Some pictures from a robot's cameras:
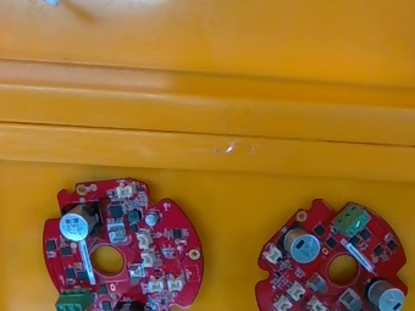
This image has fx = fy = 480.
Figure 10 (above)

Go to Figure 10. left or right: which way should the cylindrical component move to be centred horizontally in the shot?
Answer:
left
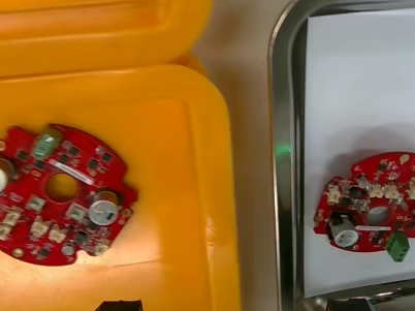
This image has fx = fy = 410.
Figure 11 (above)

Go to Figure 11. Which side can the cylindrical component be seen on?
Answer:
left
